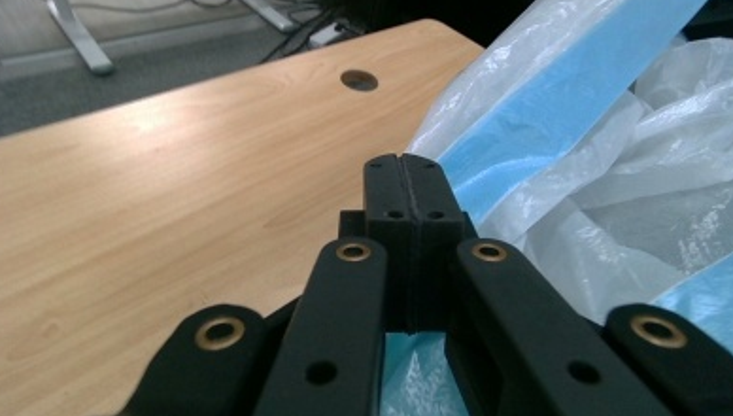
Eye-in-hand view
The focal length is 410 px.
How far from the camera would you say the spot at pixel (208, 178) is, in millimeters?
Approximately 372 millimeters.

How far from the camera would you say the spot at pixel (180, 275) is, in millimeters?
Approximately 307 millimeters.

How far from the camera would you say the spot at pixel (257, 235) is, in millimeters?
Approximately 342 millimeters.

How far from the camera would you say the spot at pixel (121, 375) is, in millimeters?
Approximately 257 millimeters.

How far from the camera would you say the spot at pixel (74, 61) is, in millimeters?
Approximately 1413 millimeters.

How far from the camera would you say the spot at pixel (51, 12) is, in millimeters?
Approximately 1534 millimeters.

